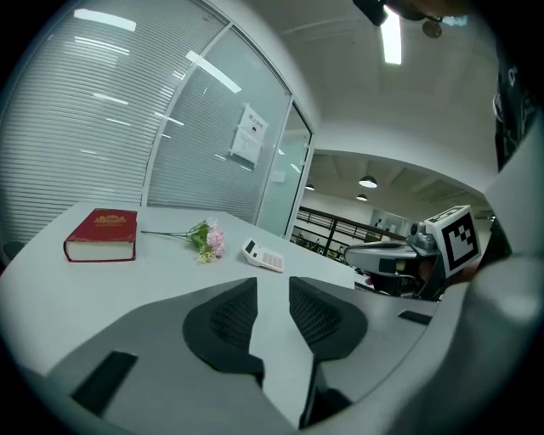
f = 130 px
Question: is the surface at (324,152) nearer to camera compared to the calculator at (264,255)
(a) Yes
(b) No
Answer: (b) No

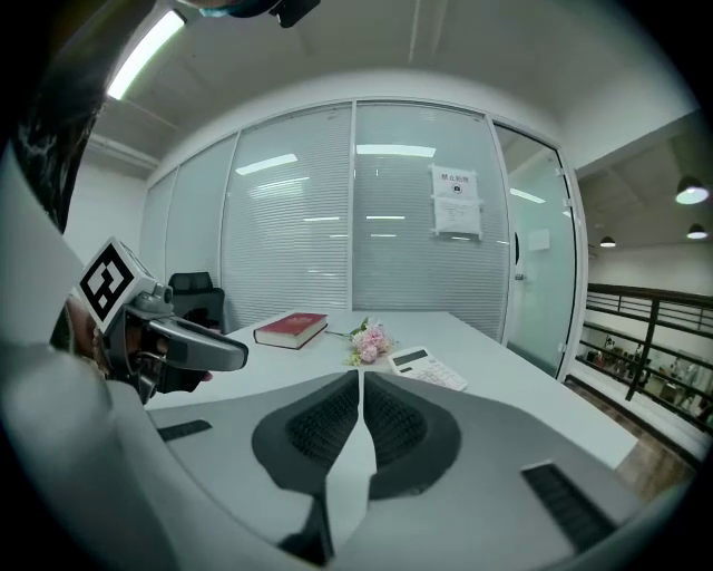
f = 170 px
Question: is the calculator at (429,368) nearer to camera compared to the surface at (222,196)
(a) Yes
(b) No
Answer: (a) Yes

